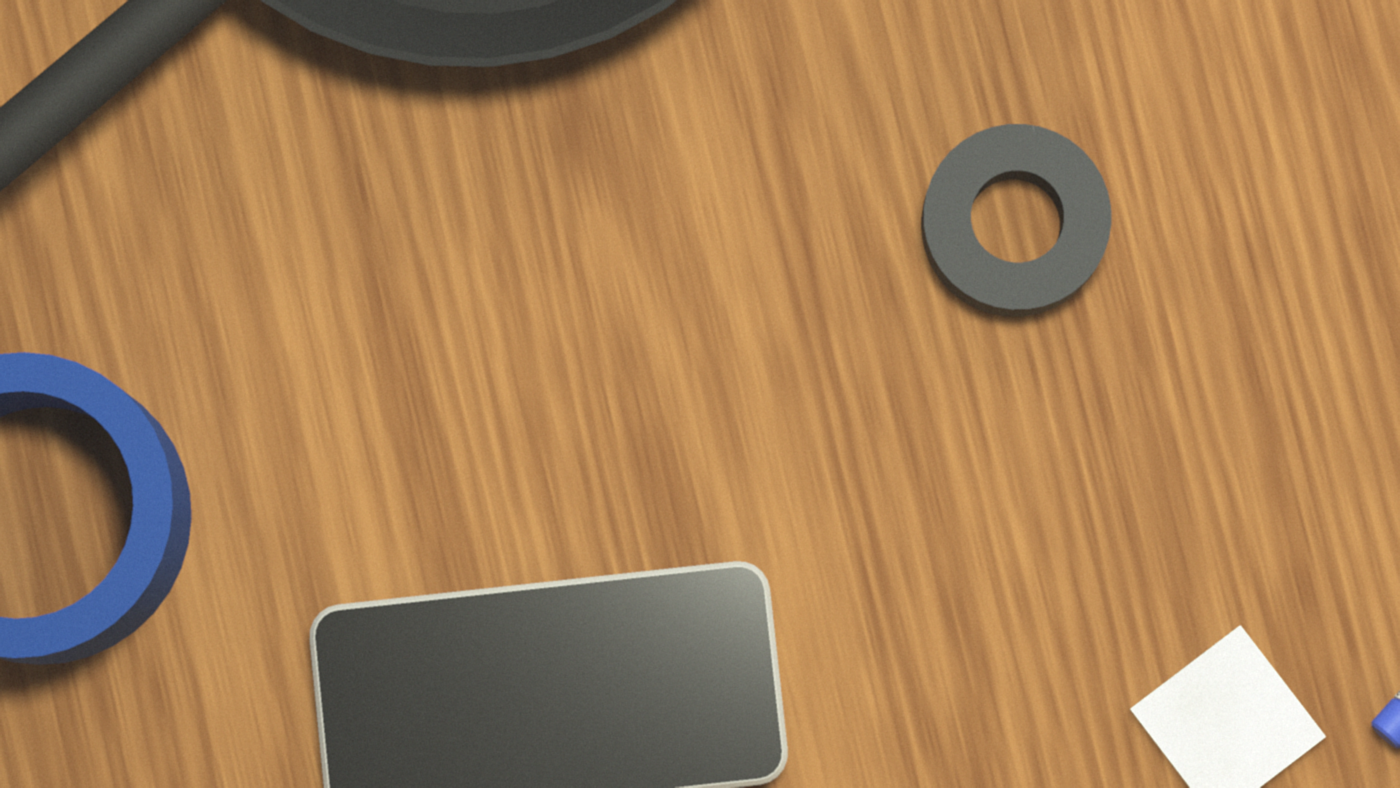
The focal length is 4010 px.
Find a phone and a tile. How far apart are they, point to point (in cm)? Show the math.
Phone: pixel (555, 685), depth: about 136.6 cm
Tile: pixel (1227, 718), depth: about 136.7 cm
Offset in the image plane: about 23.0 cm
Depth offset = 136.7 - 136.6 = 0.1 cm
Distance = sqrt(offset in the image plane^2 + depth offset^2) = sqrt(23.0^2 + 0.1^2) = 23.0 cm
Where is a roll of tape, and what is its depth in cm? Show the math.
Location: (1039, 168)
Opposite edges: (985, 311), (1046, 129)
Apparent size = sqrt((1046 - 985)^2 + (311 - 129)^2) = 192 px
Physical size: about 6.7 cm
Distance from the camera = focal length * physical size / apparent size = 4010 * 6.7 / 192 = 139.9 cm
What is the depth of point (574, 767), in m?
1.36
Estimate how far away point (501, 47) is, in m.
1.36
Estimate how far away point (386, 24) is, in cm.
137.5
